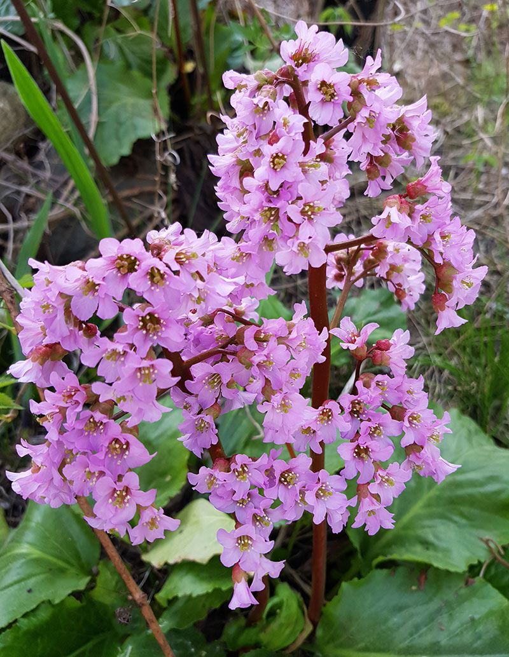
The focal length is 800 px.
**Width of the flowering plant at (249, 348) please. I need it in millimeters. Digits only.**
292

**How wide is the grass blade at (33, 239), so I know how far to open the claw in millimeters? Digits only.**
13

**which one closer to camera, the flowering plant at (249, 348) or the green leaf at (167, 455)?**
flowering plant

